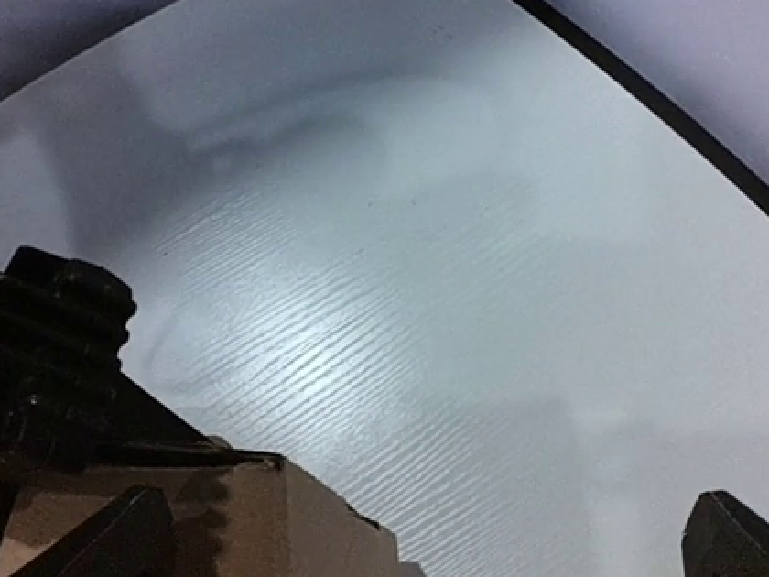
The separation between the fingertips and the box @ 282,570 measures 0.029 m.
